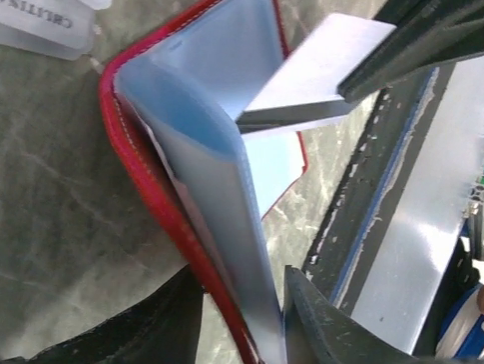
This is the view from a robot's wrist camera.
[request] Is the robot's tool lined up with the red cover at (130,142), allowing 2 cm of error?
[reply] Nope.
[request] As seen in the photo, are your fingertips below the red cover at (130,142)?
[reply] Yep.
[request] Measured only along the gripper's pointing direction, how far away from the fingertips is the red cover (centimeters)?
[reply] Roughly 1.4 cm.
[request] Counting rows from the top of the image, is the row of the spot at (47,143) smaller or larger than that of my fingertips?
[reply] Smaller.
